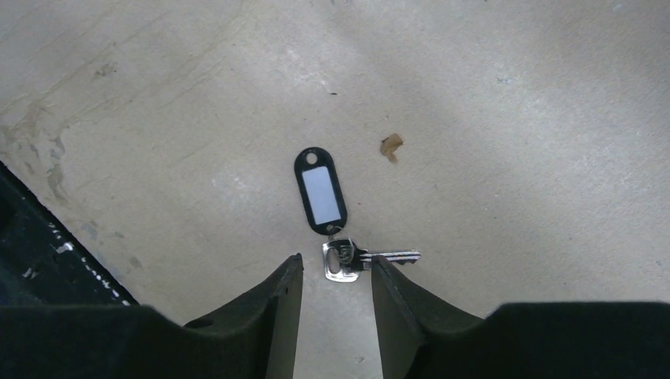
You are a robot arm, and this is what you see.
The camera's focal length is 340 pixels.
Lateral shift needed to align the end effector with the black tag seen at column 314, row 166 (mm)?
left: 12 millimeters
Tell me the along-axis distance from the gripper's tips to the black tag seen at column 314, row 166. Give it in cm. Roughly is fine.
6 centimeters
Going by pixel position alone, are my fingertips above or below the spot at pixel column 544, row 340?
above
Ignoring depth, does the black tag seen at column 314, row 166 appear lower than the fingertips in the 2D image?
no
